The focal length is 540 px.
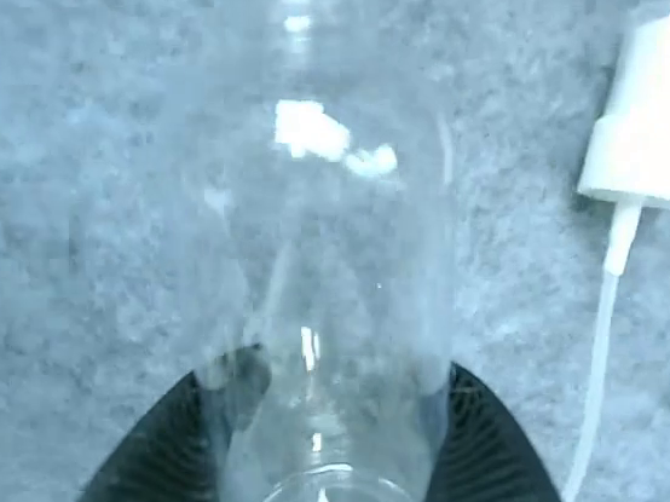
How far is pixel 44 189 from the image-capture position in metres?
0.15

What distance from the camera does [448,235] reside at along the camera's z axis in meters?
0.14

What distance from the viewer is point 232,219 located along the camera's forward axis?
0.14 meters

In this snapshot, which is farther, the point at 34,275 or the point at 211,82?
the point at 34,275

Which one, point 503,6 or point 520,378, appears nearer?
point 503,6

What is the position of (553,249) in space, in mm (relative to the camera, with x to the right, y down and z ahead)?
(61, 0, 150)

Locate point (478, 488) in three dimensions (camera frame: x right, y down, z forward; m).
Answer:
(0.023, 0.037, 0.085)

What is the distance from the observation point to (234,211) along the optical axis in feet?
0.47

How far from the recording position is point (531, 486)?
0.275ft

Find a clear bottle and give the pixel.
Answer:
[329,247]

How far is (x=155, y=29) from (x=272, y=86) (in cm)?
3.3

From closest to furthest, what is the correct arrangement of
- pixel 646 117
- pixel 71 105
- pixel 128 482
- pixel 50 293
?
pixel 128 482 → pixel 646 117 → pixel 71 105 → pixel 50 293

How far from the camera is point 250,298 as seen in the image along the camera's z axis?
14.8 centimetres

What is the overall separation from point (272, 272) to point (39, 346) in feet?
0.27

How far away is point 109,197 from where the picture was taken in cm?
15.3

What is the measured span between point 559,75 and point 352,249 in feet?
0.22

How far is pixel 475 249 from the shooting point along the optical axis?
5.95 inches

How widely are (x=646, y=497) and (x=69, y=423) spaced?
0.19m
